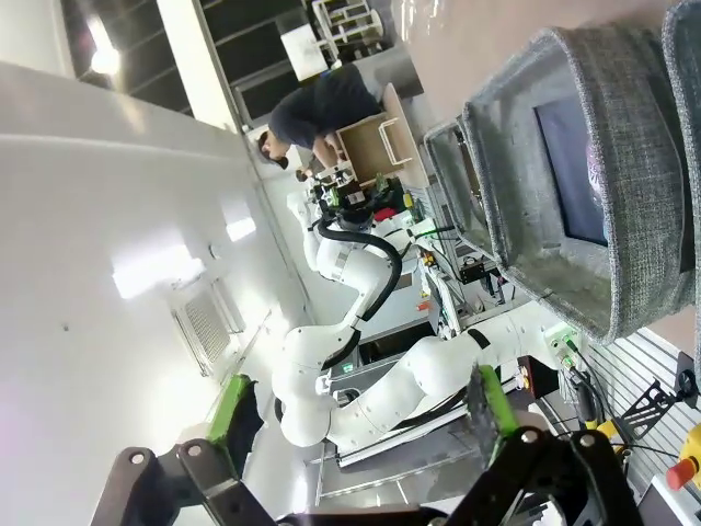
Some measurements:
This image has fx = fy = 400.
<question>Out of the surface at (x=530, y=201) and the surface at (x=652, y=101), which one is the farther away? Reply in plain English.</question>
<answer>It would be the surface at (x=530, y=201).</answer>
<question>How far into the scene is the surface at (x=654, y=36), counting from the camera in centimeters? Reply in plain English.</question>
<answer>It's 18 cm away.</answer>
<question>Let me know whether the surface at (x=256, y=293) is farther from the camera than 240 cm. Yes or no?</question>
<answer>yes</answer>
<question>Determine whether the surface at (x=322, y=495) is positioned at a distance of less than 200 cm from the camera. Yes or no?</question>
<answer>no</answer>
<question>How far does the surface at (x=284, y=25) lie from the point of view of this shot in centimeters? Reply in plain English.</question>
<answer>439 cm from the camera.</answer>
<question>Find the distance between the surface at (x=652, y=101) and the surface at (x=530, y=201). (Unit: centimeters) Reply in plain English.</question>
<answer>Somewhere around 29 cm.</answer>
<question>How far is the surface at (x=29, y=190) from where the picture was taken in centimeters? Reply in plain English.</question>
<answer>I'd say 150 cm.</answer>
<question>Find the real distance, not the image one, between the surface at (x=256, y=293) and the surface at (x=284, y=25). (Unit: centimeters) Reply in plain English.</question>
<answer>Looks like 340 cm.</answer>
